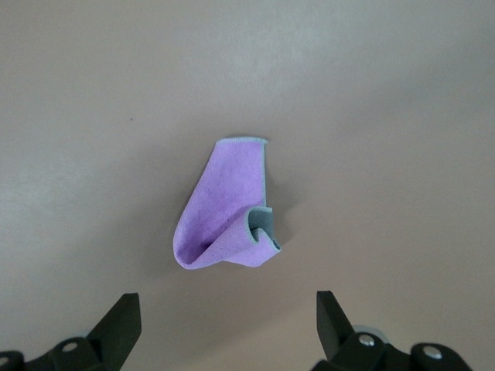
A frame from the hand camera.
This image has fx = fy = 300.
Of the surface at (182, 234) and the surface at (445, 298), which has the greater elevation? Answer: The surface at (182, 234).
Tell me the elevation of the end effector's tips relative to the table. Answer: 22 cm.
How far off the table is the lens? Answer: 36 cm.
